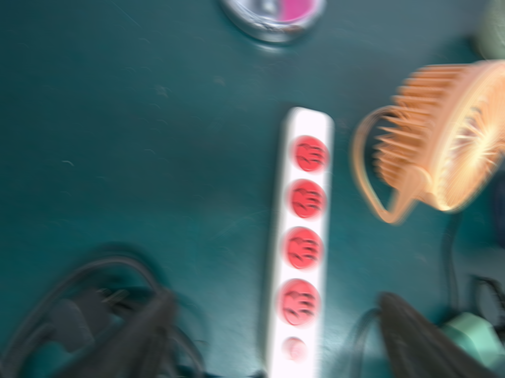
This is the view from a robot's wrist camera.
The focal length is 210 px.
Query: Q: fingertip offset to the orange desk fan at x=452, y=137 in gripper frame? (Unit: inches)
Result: 5.3 inches right, 1.7 inches up and 3.8 inches forward
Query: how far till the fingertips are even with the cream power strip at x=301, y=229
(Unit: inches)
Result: 3.9 inches
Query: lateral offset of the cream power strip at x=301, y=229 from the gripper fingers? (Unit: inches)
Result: 0.9 inches right
